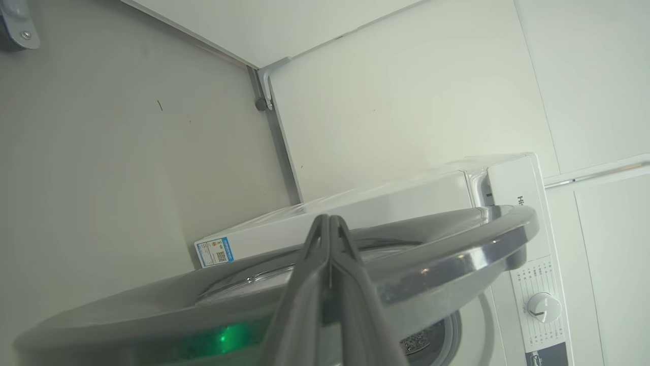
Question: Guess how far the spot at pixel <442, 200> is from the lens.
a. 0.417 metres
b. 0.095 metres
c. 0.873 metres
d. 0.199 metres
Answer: a.

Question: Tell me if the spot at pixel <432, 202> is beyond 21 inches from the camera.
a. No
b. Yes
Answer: a.

